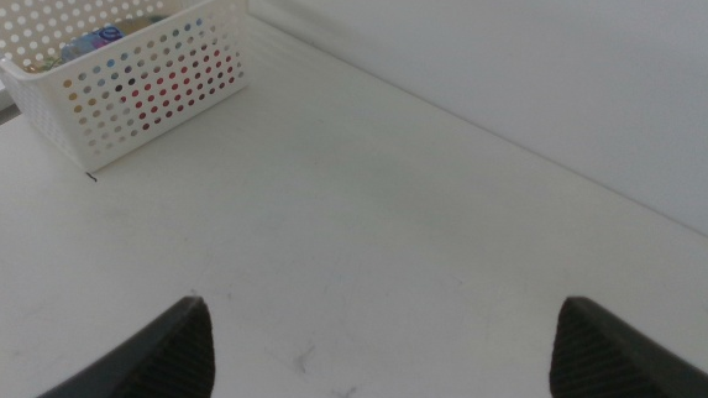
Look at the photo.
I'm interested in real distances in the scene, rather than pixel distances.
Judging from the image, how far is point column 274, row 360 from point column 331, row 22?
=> 46.6 cm.
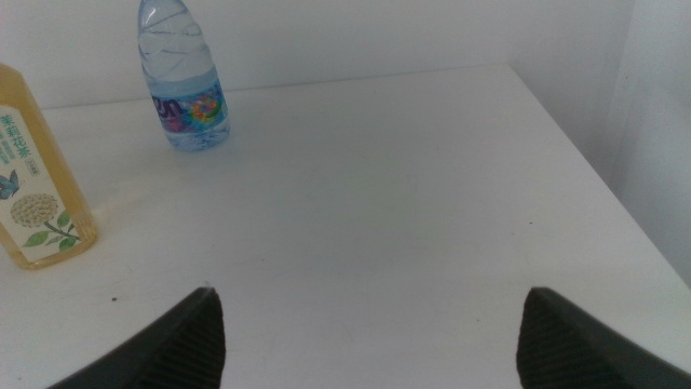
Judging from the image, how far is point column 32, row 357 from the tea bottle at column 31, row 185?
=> 11.6 cm.
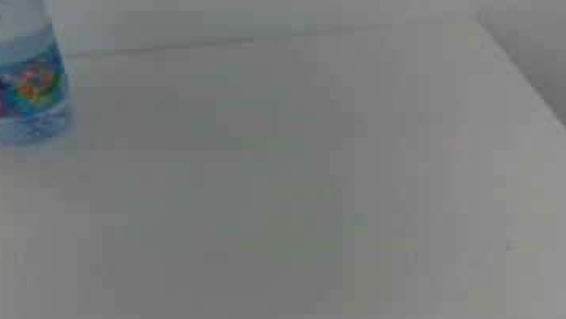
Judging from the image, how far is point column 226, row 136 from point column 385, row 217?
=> 13.8 cm.
